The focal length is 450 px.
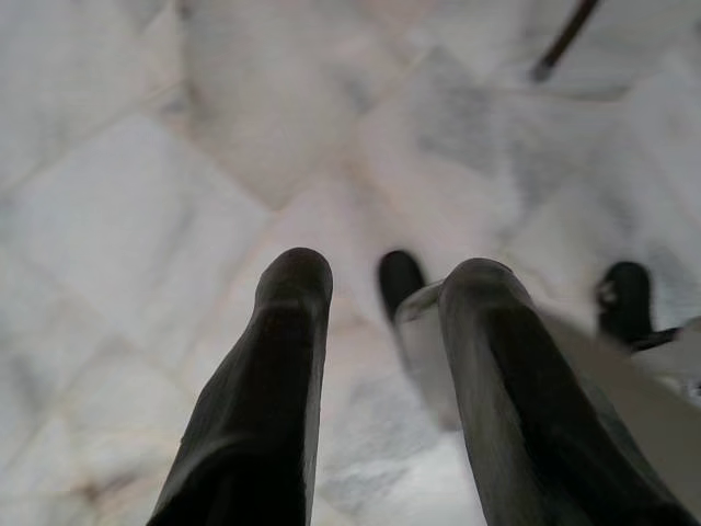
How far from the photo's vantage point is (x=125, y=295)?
649 mm

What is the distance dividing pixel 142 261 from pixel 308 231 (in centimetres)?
24.4

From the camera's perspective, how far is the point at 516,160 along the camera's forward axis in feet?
2.053

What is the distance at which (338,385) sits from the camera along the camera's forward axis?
63.8cm

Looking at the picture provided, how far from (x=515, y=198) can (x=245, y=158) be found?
0.385 m

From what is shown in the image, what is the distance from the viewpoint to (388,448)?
63.7 centimetres

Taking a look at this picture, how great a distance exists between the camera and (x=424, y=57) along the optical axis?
0.626 metres

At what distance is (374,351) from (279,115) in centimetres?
36.0

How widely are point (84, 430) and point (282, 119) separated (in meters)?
0.539

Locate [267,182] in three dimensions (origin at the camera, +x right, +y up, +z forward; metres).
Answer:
(-0.119, 0.111, 0.636)

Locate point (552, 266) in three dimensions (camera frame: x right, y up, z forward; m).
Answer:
(0.284, -0.009, 0.629)

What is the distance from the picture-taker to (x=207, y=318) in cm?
64.4

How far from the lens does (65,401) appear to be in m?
0.657

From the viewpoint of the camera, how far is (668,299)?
2.047 feet

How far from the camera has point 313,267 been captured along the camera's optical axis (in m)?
0.094

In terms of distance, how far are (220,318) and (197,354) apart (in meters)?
0.063

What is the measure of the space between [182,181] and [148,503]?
476mm

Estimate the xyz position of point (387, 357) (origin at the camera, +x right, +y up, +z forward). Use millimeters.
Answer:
(51, -138, 634)
